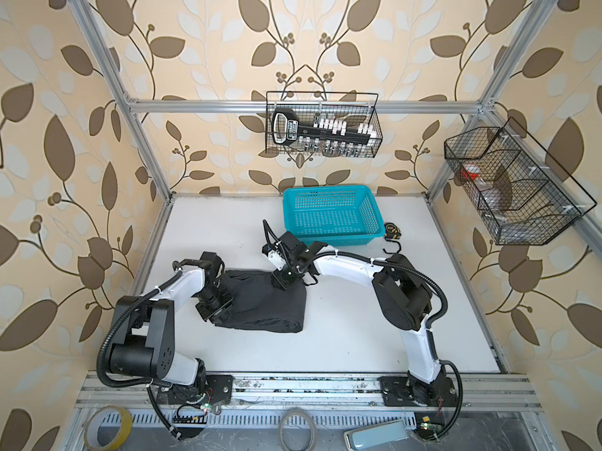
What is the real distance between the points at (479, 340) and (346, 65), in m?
0.94
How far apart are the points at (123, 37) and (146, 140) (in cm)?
33.8
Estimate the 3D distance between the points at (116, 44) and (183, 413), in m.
1.06
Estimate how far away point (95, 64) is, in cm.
81.5
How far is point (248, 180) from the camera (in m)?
1.21
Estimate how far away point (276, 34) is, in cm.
78.8
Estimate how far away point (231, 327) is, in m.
0.86
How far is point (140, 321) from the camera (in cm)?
48.9
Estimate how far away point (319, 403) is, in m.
0.75
